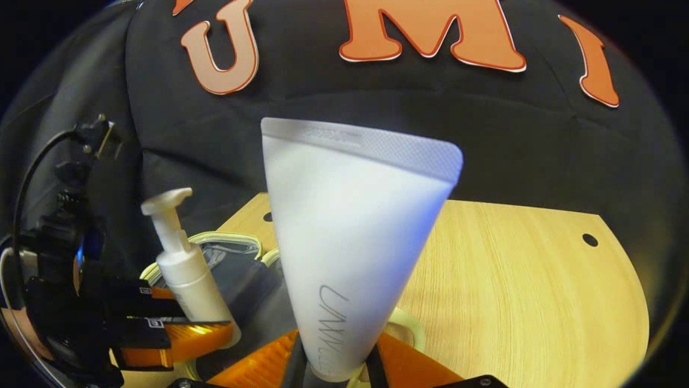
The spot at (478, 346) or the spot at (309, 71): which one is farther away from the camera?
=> spot at (309, 71)
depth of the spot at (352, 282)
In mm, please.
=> 63
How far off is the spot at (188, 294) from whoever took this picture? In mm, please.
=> 164
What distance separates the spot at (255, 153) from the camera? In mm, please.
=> 663
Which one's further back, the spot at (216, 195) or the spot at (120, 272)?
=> spot at (216, 195)
